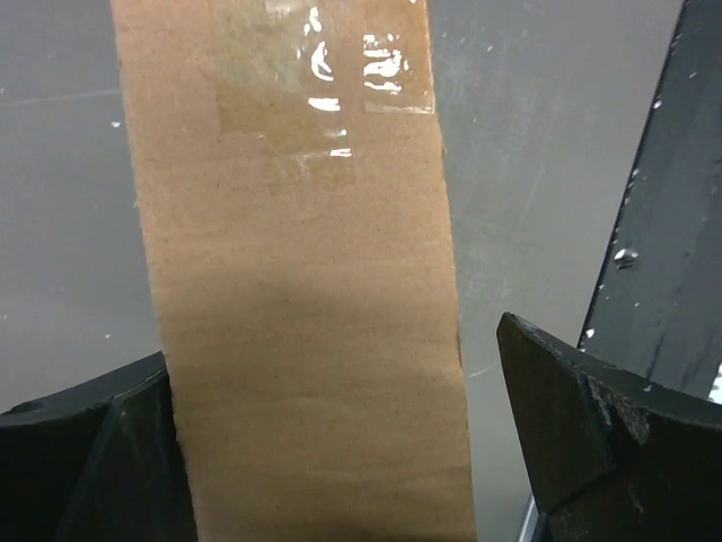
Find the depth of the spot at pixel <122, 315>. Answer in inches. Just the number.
14.2
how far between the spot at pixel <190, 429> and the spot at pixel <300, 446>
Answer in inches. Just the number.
0.9
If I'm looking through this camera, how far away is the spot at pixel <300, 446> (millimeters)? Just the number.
94
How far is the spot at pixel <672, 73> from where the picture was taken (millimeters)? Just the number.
334
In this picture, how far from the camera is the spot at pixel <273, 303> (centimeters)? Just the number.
8.9
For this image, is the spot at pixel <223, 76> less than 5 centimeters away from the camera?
Nope
